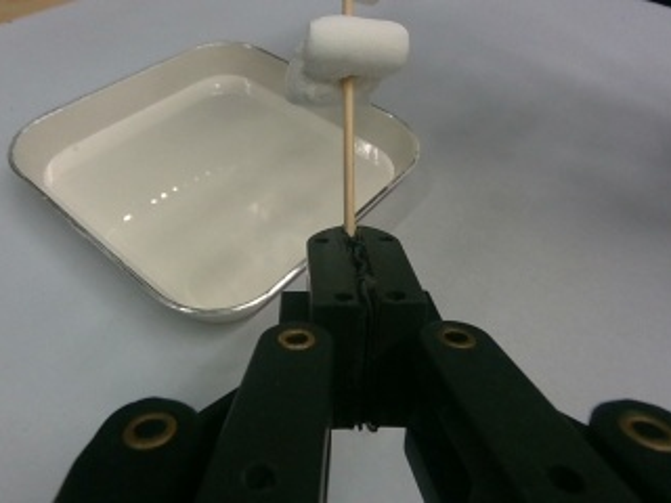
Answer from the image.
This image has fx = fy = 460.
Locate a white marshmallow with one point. (355,49)
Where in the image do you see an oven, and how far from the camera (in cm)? No oven in view, so I can't say.
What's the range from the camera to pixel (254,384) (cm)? It's roughly 6 centimeters from the lens.
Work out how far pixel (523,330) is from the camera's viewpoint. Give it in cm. That's 19 centimeters.
